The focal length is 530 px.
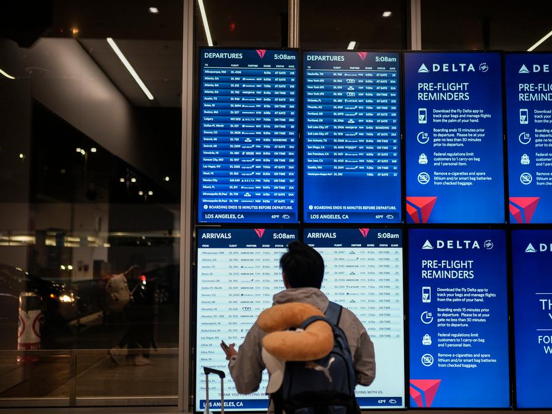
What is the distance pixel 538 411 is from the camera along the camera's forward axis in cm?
445

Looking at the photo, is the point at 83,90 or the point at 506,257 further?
the point at 83,90

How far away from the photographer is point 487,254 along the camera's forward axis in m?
4.54

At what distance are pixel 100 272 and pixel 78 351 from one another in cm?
104

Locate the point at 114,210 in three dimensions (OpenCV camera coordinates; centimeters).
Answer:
(-228, 4, 752)

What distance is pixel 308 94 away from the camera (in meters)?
4.65

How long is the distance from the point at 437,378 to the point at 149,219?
4433mm

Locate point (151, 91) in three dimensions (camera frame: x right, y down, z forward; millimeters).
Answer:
(-1452, -1340, 6185)

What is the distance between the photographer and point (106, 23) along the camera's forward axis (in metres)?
5.62

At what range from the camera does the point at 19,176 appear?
6.44 metres

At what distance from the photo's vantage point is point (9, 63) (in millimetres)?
6133

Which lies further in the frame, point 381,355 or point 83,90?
point 83,90

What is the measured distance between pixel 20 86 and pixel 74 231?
2.03 metres

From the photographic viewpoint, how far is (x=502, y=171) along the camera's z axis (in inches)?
181

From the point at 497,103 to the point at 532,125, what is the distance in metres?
0.37

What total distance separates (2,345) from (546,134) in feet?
20.0

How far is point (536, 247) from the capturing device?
455 cm

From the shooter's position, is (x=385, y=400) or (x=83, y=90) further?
(x=83, y=90)

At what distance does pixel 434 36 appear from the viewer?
5.17 metres

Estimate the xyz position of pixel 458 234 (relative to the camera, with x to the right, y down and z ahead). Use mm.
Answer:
(1591, 242, 4561)

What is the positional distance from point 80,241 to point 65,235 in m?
0.22
